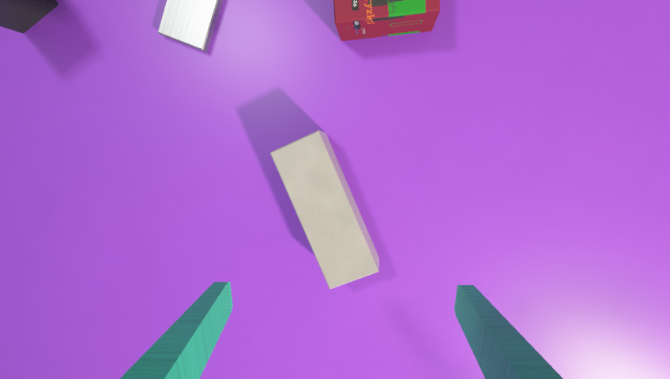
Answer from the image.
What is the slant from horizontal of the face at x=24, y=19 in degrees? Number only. 90
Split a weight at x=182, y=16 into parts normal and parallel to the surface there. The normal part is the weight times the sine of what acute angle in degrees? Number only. 90
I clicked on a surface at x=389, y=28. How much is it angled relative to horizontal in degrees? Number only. 90
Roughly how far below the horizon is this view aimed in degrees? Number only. 80
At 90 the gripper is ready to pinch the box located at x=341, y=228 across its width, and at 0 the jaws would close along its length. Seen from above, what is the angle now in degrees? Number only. 66
